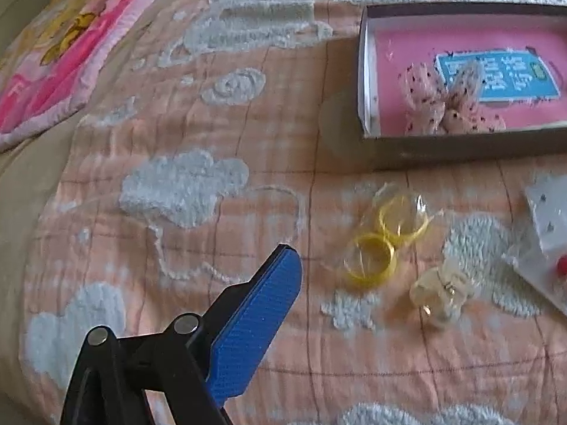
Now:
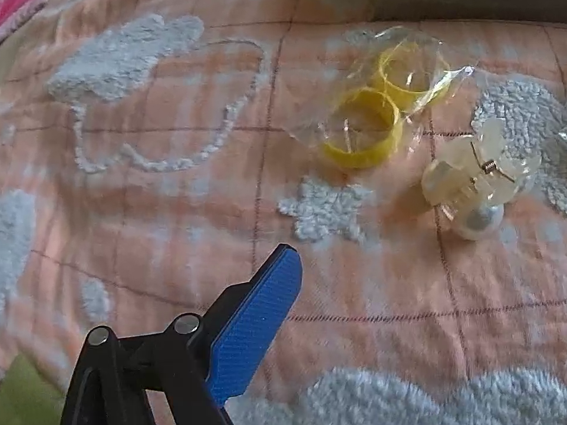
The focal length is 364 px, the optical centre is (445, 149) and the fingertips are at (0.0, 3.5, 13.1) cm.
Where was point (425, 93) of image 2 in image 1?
[410, 235]
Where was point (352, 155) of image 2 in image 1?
[365, 279]
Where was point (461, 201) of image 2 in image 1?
[433, 305]
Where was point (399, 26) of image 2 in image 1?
[392, 181]
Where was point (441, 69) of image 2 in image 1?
[421, 217]
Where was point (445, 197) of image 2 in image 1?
[425, 301]
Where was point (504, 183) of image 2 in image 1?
[458, 295]
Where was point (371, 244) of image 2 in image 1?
[379, 331]
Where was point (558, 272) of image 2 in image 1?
[497, 347]
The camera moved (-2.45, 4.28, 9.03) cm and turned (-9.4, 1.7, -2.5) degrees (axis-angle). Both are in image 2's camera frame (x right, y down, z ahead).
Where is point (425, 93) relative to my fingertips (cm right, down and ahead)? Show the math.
Match in image 1: (410, 235)
Lens distortion: small
Corrected for the turn = (410, 235) rotated by (9.4, -1.7, 2.5) degrees = (398, 172)
Disparity in y = 172 − 93 = 79 px
Pixels from centre = 172 − 149 = 23 px
Depth = (focal length × move down − pixels from centre × move ahead) ÷ disparity = (364 × 4.28 − 23 × 9.03) ÷ 79 = (1557.92 − 207.69) ÷ 79 = 1350.23 ÷ 79 = 17.1 cm
Right of the camera = (x − centre x) × depth ÷ focal length = (425 − 445) × 17.1 ÷ 364 = -0.9 cm
Down from the camera = (y − centre y) × depth ÷ focal length = (93 − 149) × 17.1 ÷ 364 = -2.6 cm
From the fingertips = (right, down, depth) − fingertips = (-0.9, -2.6, 17.1) − (0.0, 3.5, 13.1) = (-0.9, -6.1, 4.0) cm
Between the fingers? no
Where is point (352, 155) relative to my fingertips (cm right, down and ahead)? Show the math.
Match in image 1: (365, 279)
Lens distortion: too large to triangulate
Estimated depth ≈ 14.3 cm
Right of the camera ≈ -3.8 cm
Down from the camera ≈ 0.2 cm
From the fingertips = (right, down, depth) − fingertips = (-3.8, 0.2, 14.3) − (0.0, 3.5, 13.1) = (-3.8, -3.3, 1.2) cm
Between the fingers? no
